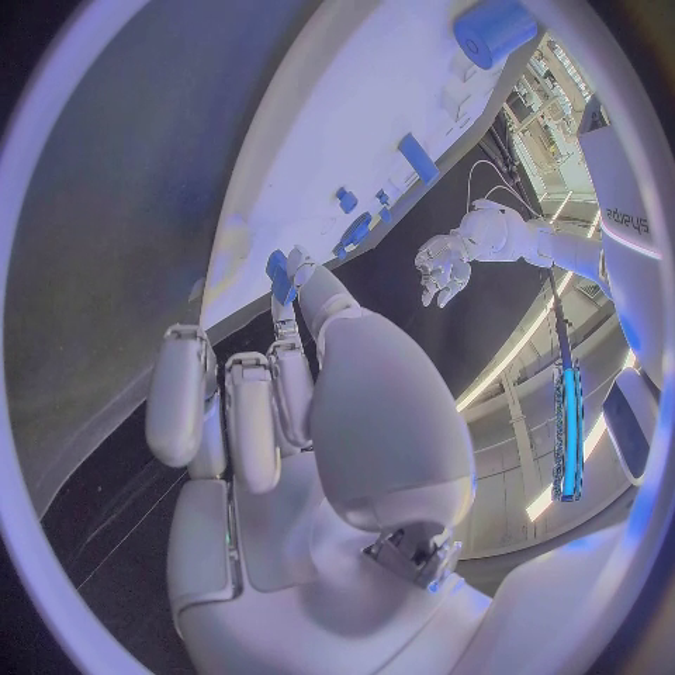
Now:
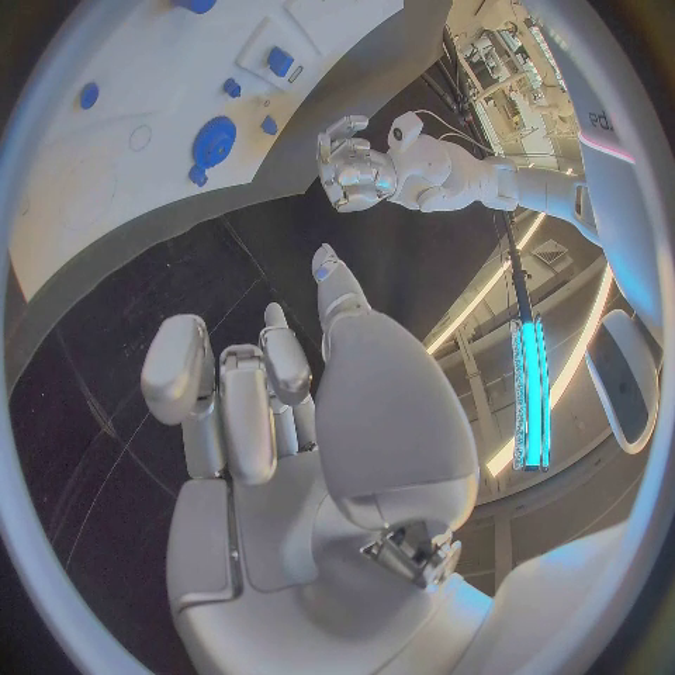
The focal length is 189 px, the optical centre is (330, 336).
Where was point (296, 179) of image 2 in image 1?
[375, 237]
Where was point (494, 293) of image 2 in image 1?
[539, 334]
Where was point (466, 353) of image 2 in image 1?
[511, 396]
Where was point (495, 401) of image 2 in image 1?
[539, 447]
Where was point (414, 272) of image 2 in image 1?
[466, 317]
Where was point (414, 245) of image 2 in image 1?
[467, 292]
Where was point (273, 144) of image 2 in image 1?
[377, 219]
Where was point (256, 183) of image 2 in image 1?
[355, 246]
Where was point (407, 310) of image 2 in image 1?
[458, 353]
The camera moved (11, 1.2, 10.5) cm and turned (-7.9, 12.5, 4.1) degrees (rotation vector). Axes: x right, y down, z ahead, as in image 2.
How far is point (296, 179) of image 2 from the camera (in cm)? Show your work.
In image 1: (375, 237)
Lens distortion: too large to triangulate
Depth ≈ 51.0 cm
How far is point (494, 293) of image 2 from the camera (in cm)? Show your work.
In image 1: (539, 334)
Lens distortion: too large to triangulate
Depth ≈ 226.2 cm
